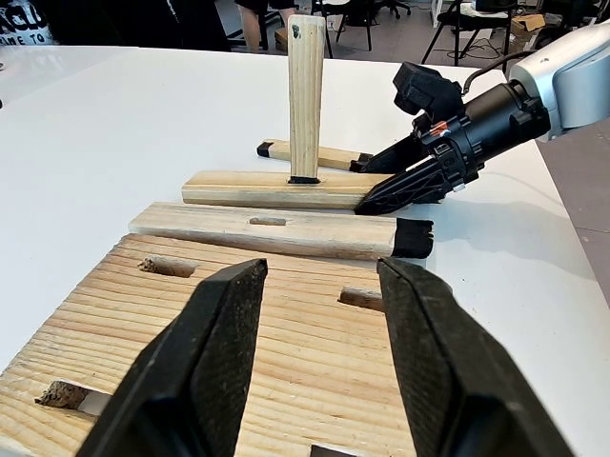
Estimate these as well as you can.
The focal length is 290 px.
Q: Point 574,264 vs point 456,203, which is nearer the lens? Tell me briefly.
A: Between point 574,264 and point 456,203, the lens is nearest to point 574,264.
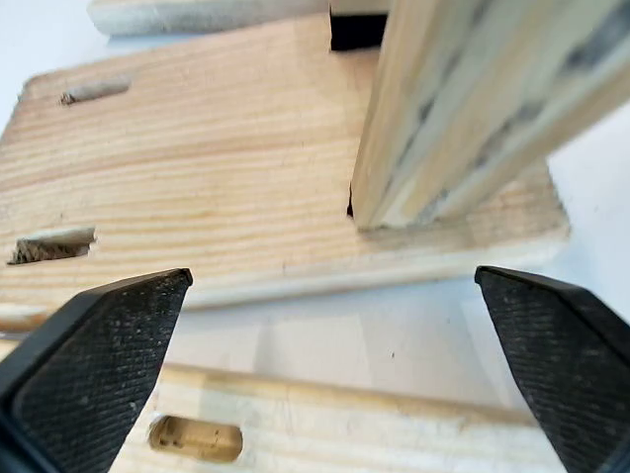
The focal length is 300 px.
Q: Point 91,70 vs point 446,332, which is nearer the lens? Tell me briefly.
A: Between point 91,70 and point 446,332, the lens is nearest to point 446,332.
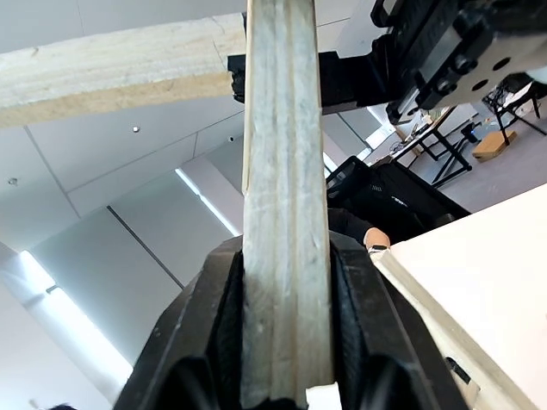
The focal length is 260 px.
Q: Point 496,399 vs point 331,351, which is nearer the lens? Tell me briefly.
A: Between point 496,399 and point 331,351, the lens is nearest to point 331,351.
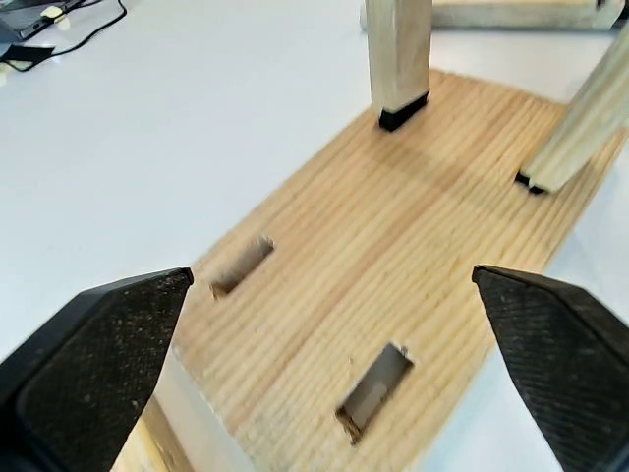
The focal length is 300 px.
Q: Point 450,82 vs point 450,150, which is nearer the lens? Tell me briefly.
A: Between point 450,82 and point 450,150, the lens is nearest to point 450,150.
